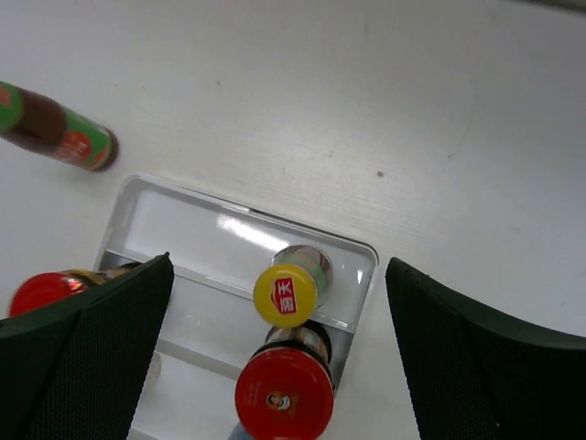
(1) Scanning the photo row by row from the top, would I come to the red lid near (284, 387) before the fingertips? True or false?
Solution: false
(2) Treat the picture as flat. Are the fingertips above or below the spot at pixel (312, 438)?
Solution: above
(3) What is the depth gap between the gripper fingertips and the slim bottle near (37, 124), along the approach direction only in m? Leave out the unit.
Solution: 0.176
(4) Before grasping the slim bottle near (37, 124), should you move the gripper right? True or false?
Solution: false
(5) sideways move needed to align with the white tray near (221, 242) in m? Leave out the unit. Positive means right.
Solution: -0.072
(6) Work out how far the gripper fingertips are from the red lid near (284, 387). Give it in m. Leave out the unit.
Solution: 0.125
